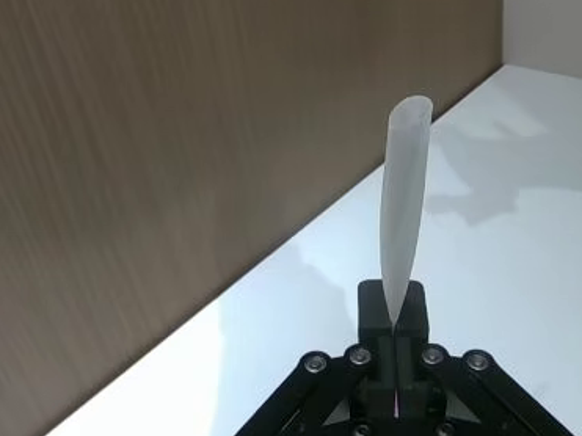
### If I'm looking through this camera, how far away is the spot at pixel <546, 209>?
approximately 542 millimetres

### How far is the spot at pixel <251, 295> from where the picture was taken?
approximately 522 millimetres

### How far away does the spot at pixel <358, 83> sit from the point where this was shot?
approximately 586 millimetres

### Tell me the distance from the viewpoint to the spot at pixel <284, 203>.
approximately 563 millimetres

### camera to the spot at pixel <355, 386> longer than camera to the spot at pixel <504, 308>?
no

### What's the depth to the spot at pixel <181, 383>?
approximately 464 millimetres

### Measure how far the spot at pixel <284, 203> and the spot at pixel <504, 308> are from each other.
approximately 213 millimetres

